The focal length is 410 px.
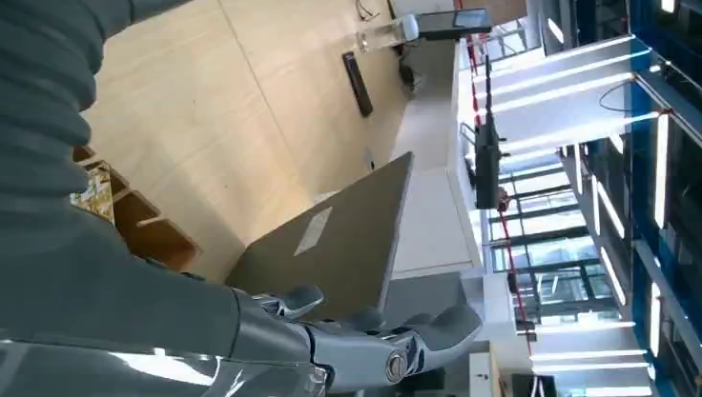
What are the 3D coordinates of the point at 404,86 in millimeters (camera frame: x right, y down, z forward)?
(209, -433, 1595)

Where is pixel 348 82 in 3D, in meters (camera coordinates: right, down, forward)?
(-0.005, -0.280, 1.003)

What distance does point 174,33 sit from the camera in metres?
0.47

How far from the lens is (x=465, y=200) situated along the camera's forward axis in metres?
0.66

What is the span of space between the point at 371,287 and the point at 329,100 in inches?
26.05

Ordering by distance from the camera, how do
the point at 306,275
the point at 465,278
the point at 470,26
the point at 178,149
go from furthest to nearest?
1. the point at 465,278
2. the point at 470,26
3. the point at 178,149
4. the point at 306,275

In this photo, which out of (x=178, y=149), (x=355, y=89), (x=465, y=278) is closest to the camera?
(x=178, y=149)

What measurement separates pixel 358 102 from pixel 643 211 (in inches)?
159.04

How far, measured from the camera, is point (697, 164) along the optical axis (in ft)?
9.76

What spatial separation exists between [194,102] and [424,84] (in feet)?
4.18

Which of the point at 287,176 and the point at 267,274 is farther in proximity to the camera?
the point at 287,176

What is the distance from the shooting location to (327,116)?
0.85 m

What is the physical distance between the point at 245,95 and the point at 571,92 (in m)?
3.60

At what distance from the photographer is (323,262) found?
0.34m

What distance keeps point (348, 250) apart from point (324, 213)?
0.11 metres

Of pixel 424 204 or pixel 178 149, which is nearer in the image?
pixel 178 149

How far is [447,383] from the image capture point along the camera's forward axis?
8.592 ft

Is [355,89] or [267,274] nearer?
[267,274]

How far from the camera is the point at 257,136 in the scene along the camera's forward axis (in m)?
0.60

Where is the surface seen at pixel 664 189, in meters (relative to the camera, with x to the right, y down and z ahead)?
(2.679, -0.074, 3.385)

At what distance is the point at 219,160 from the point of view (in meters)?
0.51

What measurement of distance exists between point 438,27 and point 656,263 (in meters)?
3.74

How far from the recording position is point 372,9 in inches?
52.07
